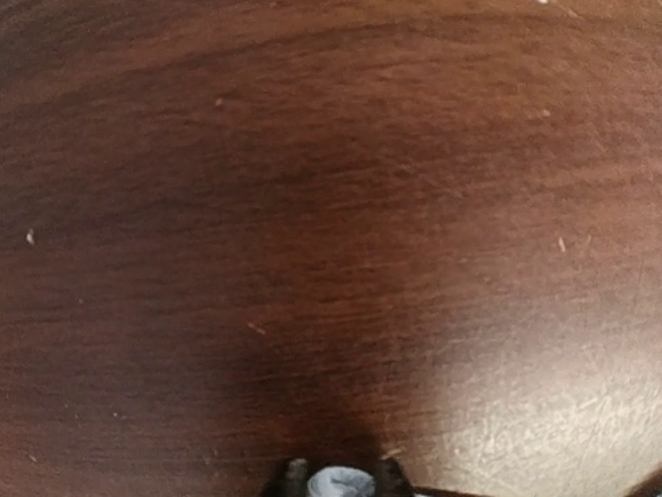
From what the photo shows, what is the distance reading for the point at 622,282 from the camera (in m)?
0.089

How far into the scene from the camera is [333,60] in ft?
0.280

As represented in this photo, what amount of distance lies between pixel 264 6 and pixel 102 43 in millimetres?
38

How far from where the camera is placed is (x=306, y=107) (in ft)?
0.284

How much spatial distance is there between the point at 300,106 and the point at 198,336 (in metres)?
0.052

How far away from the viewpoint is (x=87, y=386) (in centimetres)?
9.4

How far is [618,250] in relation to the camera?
89 millimetres

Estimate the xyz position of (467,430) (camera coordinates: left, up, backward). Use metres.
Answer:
(-0.031, -0.041, -0.093)

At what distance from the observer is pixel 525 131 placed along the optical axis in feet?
0.283

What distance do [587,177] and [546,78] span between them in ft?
0.077

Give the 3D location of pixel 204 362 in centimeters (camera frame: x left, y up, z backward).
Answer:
(2.7, -2.5, -9.3)

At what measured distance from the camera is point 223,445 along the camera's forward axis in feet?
0.311

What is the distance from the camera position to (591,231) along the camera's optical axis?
0.290ft

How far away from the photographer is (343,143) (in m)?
0.087

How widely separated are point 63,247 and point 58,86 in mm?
38

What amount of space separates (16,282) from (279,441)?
7.4cm

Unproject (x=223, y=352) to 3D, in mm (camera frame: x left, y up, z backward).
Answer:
(23, -22, -92)

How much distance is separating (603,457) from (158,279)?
11.8 centimetres
